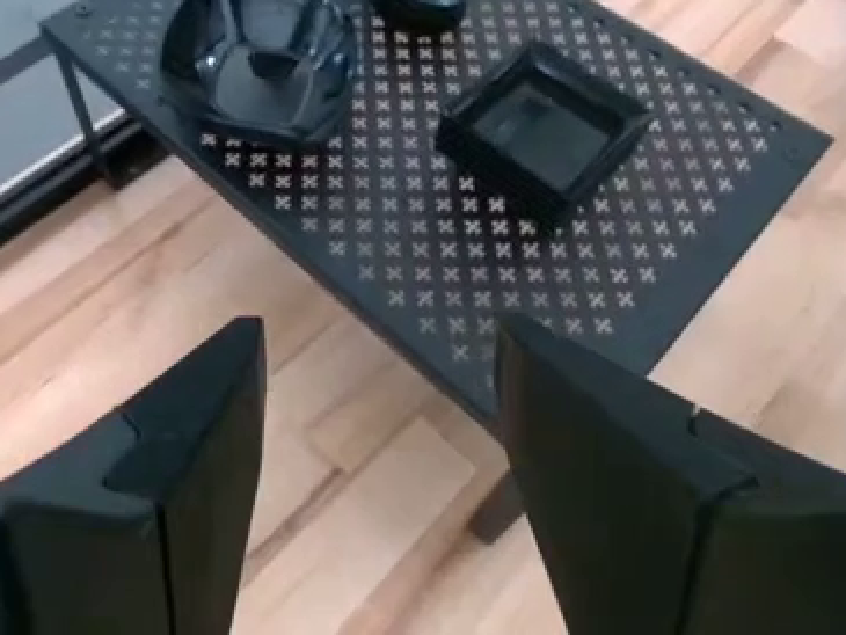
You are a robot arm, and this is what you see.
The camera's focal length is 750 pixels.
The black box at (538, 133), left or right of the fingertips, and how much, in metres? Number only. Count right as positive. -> 0.081
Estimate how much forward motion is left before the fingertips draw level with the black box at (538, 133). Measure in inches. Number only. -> 8.2
